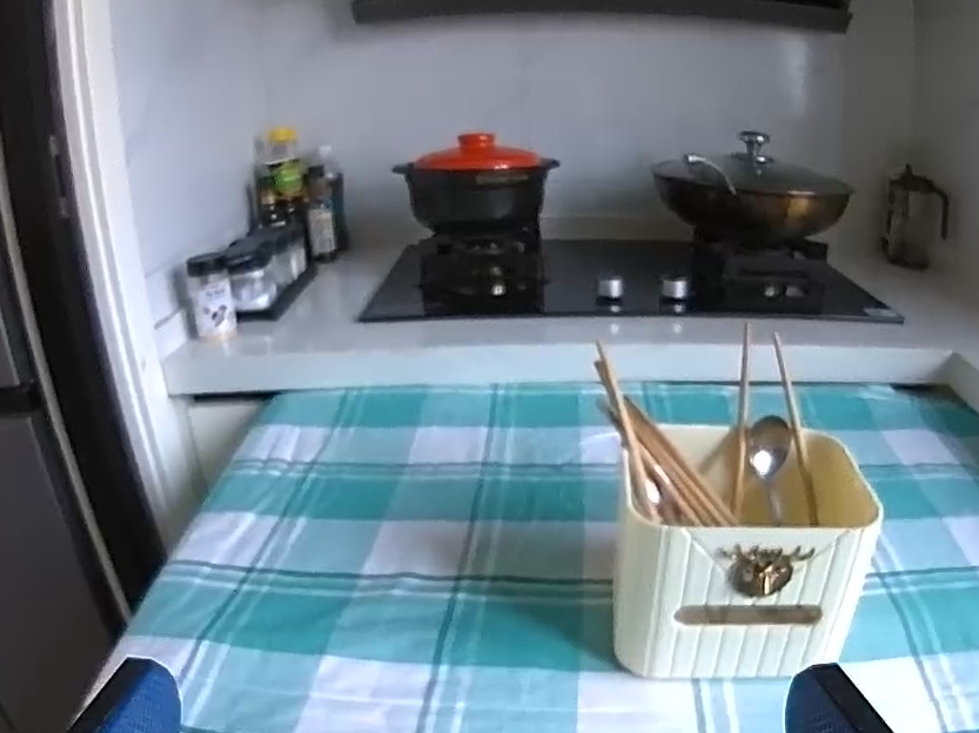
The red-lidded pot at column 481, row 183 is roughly twenty centimetres across.
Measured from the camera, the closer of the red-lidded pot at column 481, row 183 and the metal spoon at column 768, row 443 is the metal spoon.
